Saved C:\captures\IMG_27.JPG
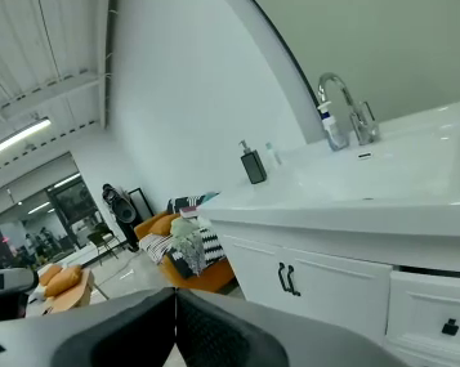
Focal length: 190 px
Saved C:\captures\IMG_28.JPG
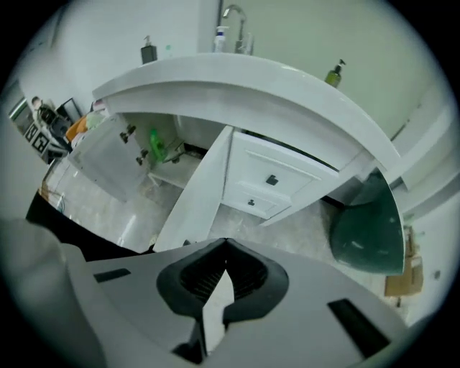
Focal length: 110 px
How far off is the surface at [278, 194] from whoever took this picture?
Approx. 0.39 m.
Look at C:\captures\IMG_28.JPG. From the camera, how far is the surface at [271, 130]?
Approx. 0.22 m.
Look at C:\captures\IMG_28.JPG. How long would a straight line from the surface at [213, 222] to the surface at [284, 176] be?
Approx. 0.60 m.
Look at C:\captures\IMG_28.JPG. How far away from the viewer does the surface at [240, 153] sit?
Approx. 0.30 m.
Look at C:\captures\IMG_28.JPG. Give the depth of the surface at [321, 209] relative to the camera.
Approx. 0.86 m.
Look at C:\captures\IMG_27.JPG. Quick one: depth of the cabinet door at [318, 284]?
Approx. 0.49 m.
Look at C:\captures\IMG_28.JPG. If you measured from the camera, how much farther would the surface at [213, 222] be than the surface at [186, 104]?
Approx. 0.53 m.
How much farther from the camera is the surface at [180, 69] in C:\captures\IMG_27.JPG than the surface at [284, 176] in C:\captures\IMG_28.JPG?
0.94 m.
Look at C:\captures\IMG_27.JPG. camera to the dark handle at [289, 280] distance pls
Approx. 0.55 m.
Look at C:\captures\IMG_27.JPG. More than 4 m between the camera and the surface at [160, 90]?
Nope.
